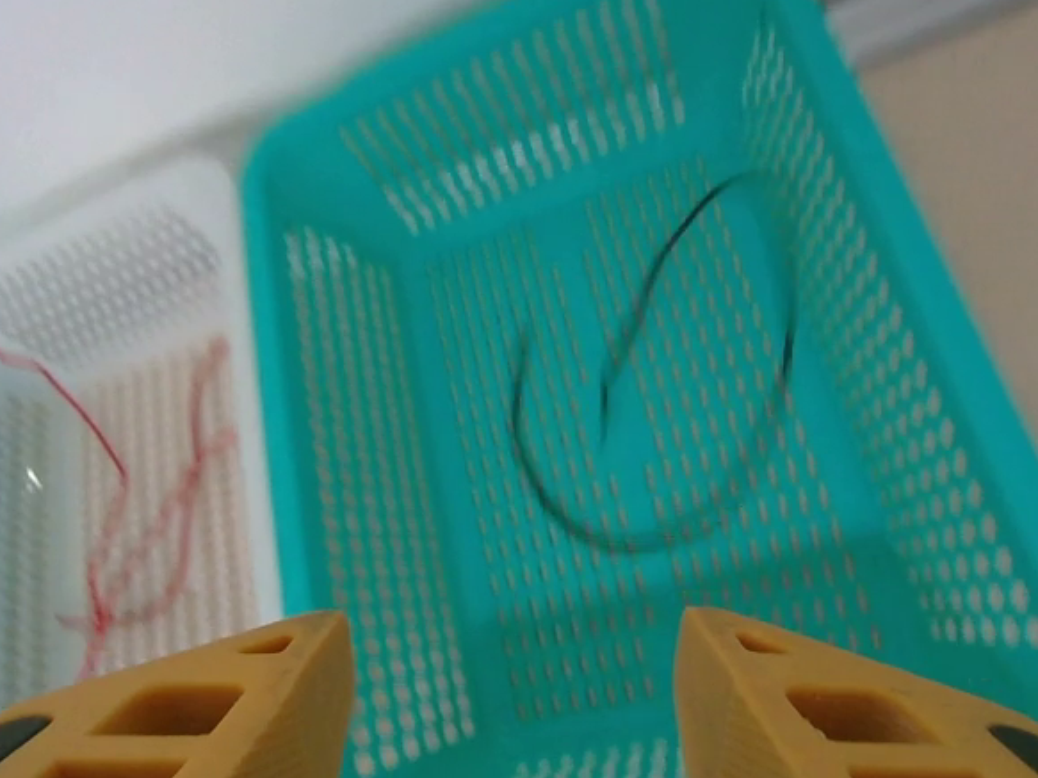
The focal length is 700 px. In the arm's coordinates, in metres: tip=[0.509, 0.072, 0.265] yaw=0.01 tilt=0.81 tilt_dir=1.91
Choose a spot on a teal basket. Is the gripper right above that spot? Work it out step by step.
Teal basket: pixel (485, 193)
Spot straight below the gripper: (695, 610)
Gap right in the picture ≈ -0.100 m
Gap up in the picture ≈ 0.227 m
Picture right, in the arm's axes = (cos(yaw), sin(yaw)) = (cos(0.01), sin(0.01)) = (1.000, 0.010)
Picture up, in the arm's axes = (-sin(yaw), cos(yaw)) = (-0.010, 1.000)
Move = gap right * picture right + gap up * picture up = -0.100 * (1.000, 0.010) + 0.227 * (-0.010, 1.000) = (-0.102, 0.226) m
Target = tip + move = (0.509, 0.072) + (-0.102, 0.226) = (0.407, 0.298) m
Length of the move = sqrt((-0.102)^2 + 0.226^2) = 0.248 m
Lined up (within 0.02 m)? 0.248 >= 0.02, so no
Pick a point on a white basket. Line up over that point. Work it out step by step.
White basket: pixel (116, 294)
Spot straight below the gripper: (695, 610)
Gap right in the picture ≈ -0.325 m
Gap up in the picture ≈ 0.181 m
Picture right, in the arm's axes = (cos(yaw), sin(yaw)) = (cos(0.01), sin(0.01)) = (1.000, 0.010)
Picture up, in the arm's axes = (-sin(yaw), cos(yaw)) = (-0.010, 1.000)
Move = gap right * picture right + gap up * picture up = -0.325 * (1.000, 0.010) + 0.181 * (-0.010, 1.000) = (-0.327, 0.178) m
Target = tip + move = (0.509, 0.072) + (-0.327, 0.178) = (0.182, 0.250) m
Length of the move = sqrt((-0.327)^2 + 0.178^2) = 0.372 m
Lined up before moving (within 0.02 m)? 0.372 >= 0.02, so no
